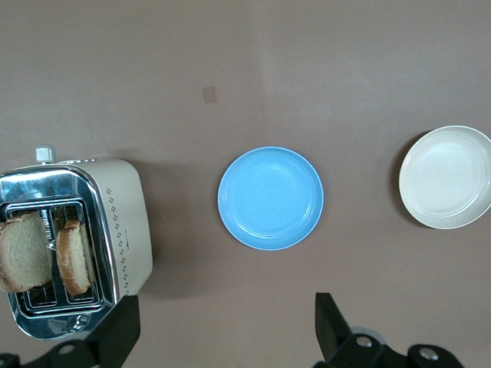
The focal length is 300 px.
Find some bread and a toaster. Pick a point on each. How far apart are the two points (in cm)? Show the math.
Bread: at (26, 262), depth ~ 39.4 cm
Toaster: at (97, 193), depth ~ 40.1 cm
Gap across the image ~ 13.1 cm
Depth gap = 40.1 - 39.4 = 0.7 cm
Distance = sqrt(gap across the image**2 + depth gap**2) = sqrt(13.1**2 + 0.7**2) = 13.1 cm
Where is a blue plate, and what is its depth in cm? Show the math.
Location: (270, 191)
Edges: (218, 198), (323, 198)
Size in pixels = 323 - 218 = 105 px
Physical size ~ 20.0 cm
Depth = focal length * physical size / size in pixels = 300 * 20.0 / 105 = 57.1 cm
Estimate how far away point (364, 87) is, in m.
0.558
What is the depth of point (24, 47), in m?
0.539
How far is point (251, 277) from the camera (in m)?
0.607
